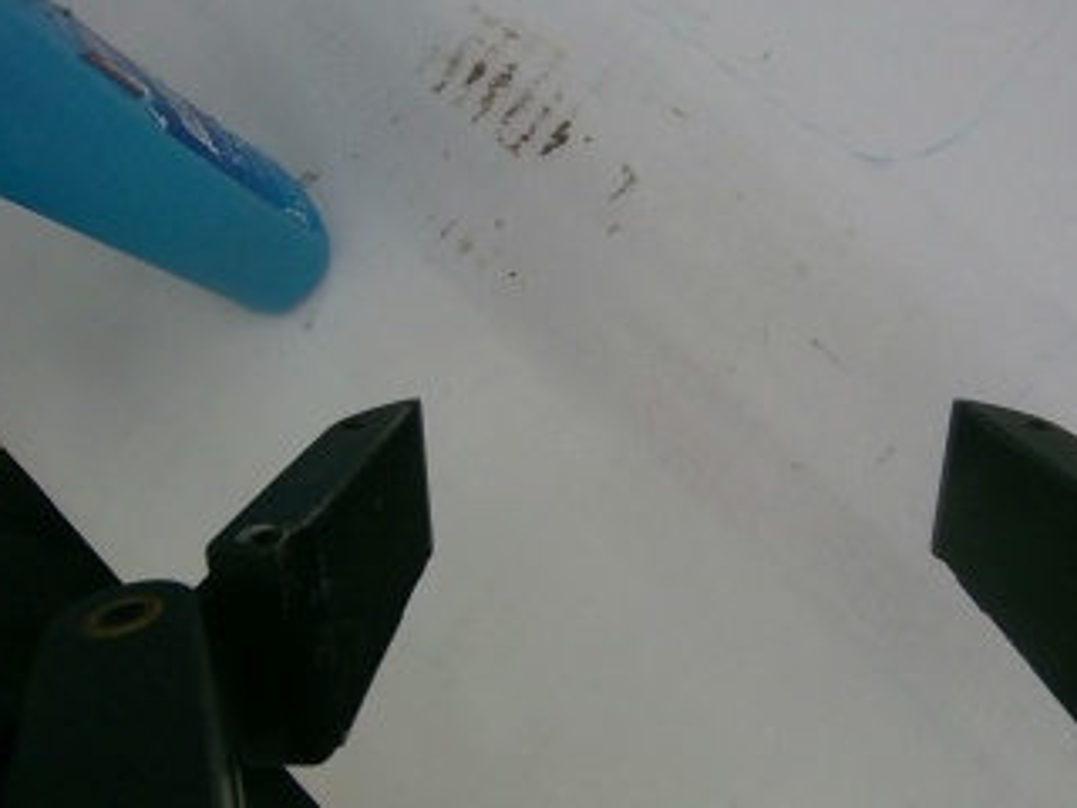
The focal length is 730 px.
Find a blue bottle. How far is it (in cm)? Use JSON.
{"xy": [38, 116], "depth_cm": 16.6}
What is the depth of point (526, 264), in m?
0.273
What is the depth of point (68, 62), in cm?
17.0
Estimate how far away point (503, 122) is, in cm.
28.4
